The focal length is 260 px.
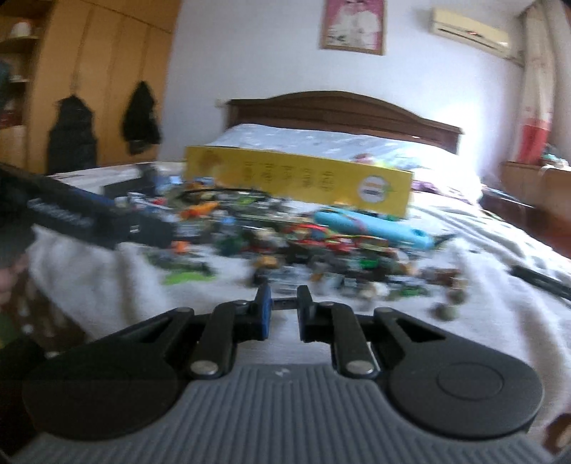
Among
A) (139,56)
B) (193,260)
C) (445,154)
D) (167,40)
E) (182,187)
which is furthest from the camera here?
(167,40)

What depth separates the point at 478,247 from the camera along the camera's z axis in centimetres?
34.2

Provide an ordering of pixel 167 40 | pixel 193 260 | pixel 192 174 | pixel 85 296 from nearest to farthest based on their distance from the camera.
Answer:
pixel 85 296
pixel 193 260
pixel 192 174
pixel 167 40

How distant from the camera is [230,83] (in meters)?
2.323

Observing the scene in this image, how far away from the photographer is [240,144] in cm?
178.1

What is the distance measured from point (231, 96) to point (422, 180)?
1949mm

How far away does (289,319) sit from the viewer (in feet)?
0.484

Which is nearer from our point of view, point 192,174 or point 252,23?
point 192,174

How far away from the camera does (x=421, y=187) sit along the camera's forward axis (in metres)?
1.215

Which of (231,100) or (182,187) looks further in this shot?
(231,100)

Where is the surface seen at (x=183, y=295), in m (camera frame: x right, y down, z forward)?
(-0.071, 0.049, 0.177)

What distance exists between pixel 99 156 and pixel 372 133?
2.427 m

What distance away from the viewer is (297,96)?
7.037ft

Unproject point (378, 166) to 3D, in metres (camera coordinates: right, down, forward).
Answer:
(0.186, -0.117, 0.488)

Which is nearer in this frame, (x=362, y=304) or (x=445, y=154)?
(x=362, y=304)

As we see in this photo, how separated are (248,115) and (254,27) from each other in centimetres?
97.2

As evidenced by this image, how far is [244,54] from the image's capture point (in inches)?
86.58

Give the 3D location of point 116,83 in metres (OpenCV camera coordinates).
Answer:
(-1.571, -1.357, 1.887)

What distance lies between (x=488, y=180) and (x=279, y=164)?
2.005 meters

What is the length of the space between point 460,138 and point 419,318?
2.339m

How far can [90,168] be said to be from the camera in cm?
181.0

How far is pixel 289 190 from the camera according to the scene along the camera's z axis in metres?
0.536

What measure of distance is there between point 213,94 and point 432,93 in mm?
2087
